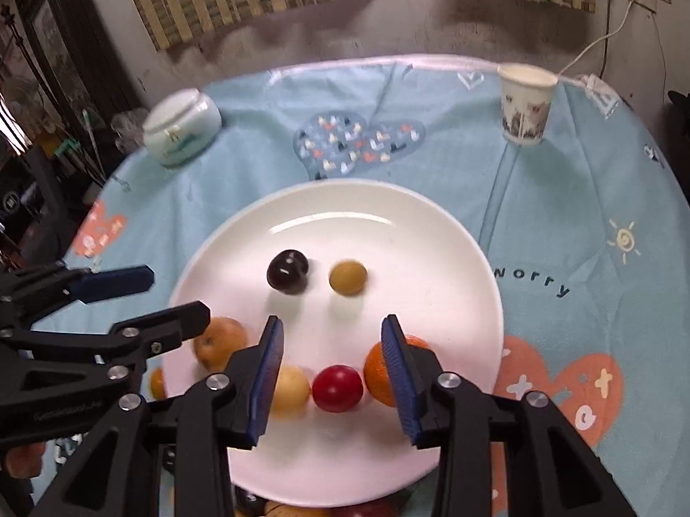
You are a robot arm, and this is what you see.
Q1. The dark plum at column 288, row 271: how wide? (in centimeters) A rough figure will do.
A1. My estimate is 3 cm.

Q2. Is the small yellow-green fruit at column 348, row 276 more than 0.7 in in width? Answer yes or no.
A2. Yes

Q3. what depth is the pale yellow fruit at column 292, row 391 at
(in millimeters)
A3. The depth is 179 mm.

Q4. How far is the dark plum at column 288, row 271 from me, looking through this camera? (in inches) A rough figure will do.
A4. It's about 9 in away.

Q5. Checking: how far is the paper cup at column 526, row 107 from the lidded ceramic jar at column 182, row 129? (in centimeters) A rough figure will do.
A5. 45 cm

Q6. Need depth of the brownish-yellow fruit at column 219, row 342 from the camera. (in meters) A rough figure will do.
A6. Maybe 0.20 m.

